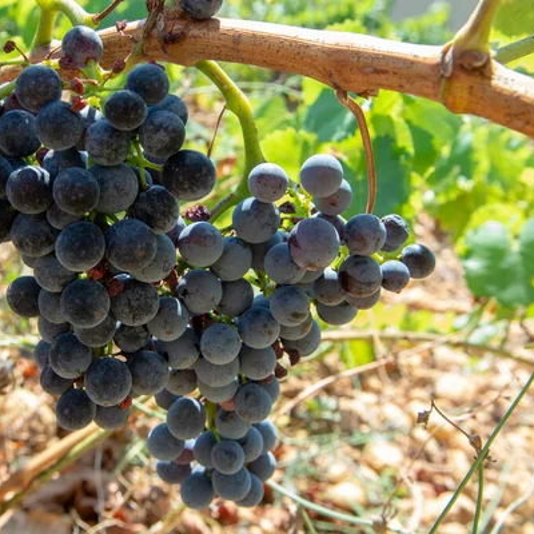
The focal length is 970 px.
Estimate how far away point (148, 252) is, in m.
0.25
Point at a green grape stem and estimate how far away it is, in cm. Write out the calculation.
Pixel: (247, 131)
Endpoints: (219, 66), (244, 198)
Size in pixels = sqrt((244 - 219)**2 + (198 - 66)**2) = 134 px
Actual size ~ 4.0 cm
Distance from the camera = focal length * actual size / size in pixels = 970 * 4.0 / 134 = 29.0 cm
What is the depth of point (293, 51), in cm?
25.9
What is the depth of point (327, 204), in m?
0.28
